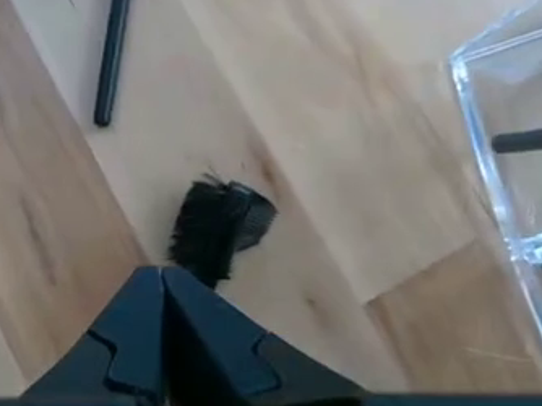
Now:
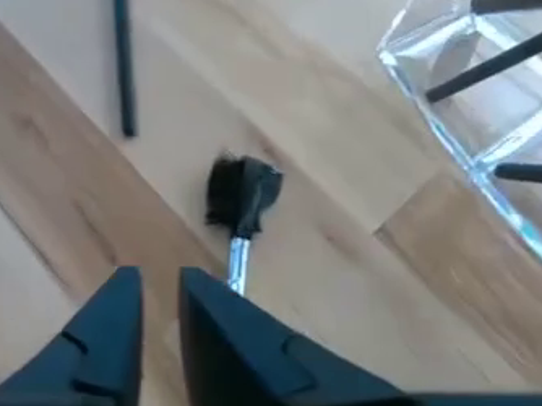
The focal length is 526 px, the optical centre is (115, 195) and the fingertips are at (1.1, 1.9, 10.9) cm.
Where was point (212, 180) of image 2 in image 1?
[188, 203]
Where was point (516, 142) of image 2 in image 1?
out of view
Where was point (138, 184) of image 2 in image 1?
[100, 190]
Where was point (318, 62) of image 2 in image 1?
[367, 58]
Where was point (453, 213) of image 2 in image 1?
[472, 295]
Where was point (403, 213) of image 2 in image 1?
[409, 285]
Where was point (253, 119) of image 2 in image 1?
[260, 127]
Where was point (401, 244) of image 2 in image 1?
[394, 323]
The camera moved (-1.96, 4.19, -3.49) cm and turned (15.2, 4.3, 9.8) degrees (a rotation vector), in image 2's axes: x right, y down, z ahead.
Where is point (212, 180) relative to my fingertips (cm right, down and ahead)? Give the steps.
Match in image 1: (188, 203)
Lens distortion: small
Corrected for the turn = (188, 203) rotated by (-15.2, -4.3, -9.8) degrees = (163, 335)
Disparity in y = 335 - 180 = 155 px
Pixels from centre = 335 - 195 = 140 px
Depth = (focal length · move down - pixels from centre · move ahead) / disparity = (526 · 4.19 - 140 · (-3.49)) / 155 = (2203.94 - (-488.6)) / 155 = 2692.54 / 155 = 17.4 cm
Right of the camera = (x - centre x) · depth / focal length = (212 - 115) · 17.4 / 526 = 3.2 cm
Down from the camera = (y - centre y) · depth / focal length = (180 - 195) · 17.4 / 526 = -0.5 cm
Offset = (right, down, depth) - fingertips = (3.2, -0.5, 17.4) - (1.1, 1.9, 10.9) = (2.1, -2.4, 6.5) cm
Between the fingers? no
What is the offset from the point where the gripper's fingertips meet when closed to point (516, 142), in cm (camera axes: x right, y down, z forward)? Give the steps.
Match in image 1: out of view, so can't triangulate
Estimated depth ≈ 18.2 cm
Right of the camera ≈ 14.1 cm
Down from the camera ≈ -1.9 cm
Offset = (right, down, depth) - fingertips = (14.1, -1.9, 18.2) - (1.1, 1.9, 10.9) = (13.0, -3.8, 7.3) cm
Between the fingers? no
